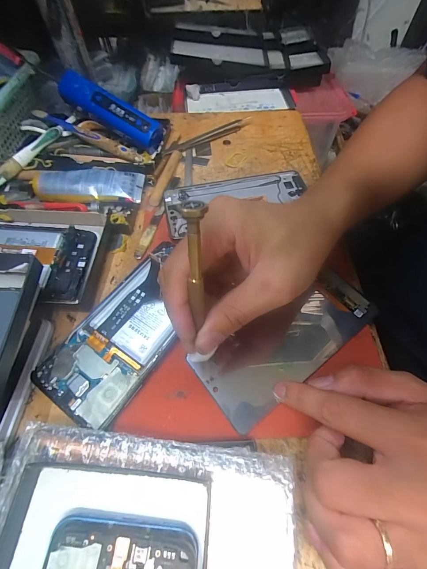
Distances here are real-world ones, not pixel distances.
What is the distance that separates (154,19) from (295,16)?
14.49 inches

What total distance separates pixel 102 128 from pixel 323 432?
41.9 centimetres

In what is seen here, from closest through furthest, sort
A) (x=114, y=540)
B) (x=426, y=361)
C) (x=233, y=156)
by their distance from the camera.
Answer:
1. (x=114, y=540)
2. (x=426, y=361)
3. (x=233, y=156)

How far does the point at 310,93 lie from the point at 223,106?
0.17 metres

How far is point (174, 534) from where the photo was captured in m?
0.14

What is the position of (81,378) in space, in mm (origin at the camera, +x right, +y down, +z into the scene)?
(-99, 71, 206)

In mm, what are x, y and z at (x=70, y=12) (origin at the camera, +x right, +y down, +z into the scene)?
(-161, -307, 310)

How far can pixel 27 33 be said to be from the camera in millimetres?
377

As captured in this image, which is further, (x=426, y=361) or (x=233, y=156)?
(x=233, y=156)

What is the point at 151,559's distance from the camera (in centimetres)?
13.3

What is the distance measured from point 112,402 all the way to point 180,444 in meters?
0.06

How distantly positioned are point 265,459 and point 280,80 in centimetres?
58.1

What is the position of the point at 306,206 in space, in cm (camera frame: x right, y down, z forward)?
(6.3, -5.3, 18.7)

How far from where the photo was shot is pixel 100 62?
2.104ft

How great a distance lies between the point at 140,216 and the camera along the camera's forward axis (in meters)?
0.31

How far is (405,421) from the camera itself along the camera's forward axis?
147mm

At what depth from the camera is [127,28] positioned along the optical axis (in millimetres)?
657

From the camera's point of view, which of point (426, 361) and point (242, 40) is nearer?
point (426, 361)

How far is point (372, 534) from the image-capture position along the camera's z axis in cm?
13.2

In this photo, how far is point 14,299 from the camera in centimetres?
18.7

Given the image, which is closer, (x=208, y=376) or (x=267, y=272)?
(x=267, y=272)

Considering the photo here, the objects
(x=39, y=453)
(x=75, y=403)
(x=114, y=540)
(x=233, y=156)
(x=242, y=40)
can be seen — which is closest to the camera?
(x=114, y=540)

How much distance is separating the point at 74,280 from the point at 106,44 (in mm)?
733
